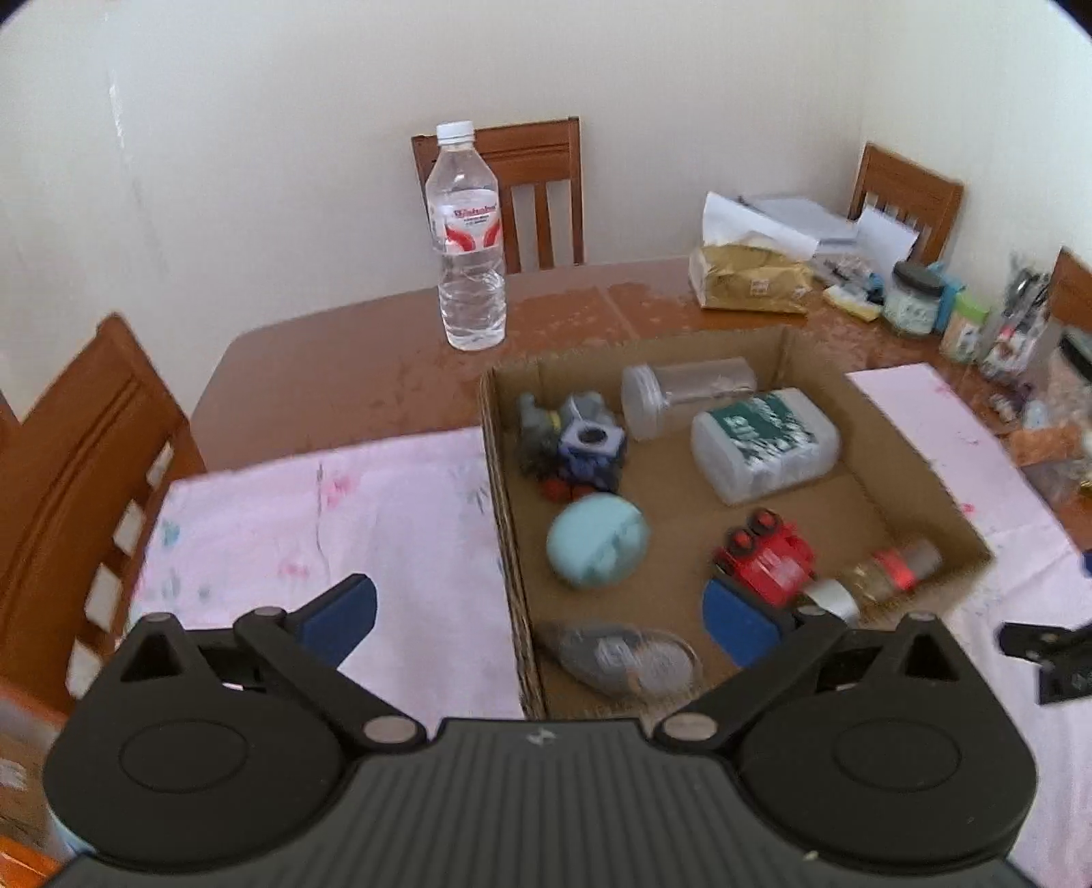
Determine the vector, in cm, from the camera's origin to the pale blue egg-shaped capsule, with components along x right, y up, z backward.
Answer:
(3.0, -4.3, -26.5)
Determine the vector, in cm, from the camera's origin to the white bottle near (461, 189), with components along x right, y up, z backward.
Answer:
(-6.8, 23.0, -38.7)
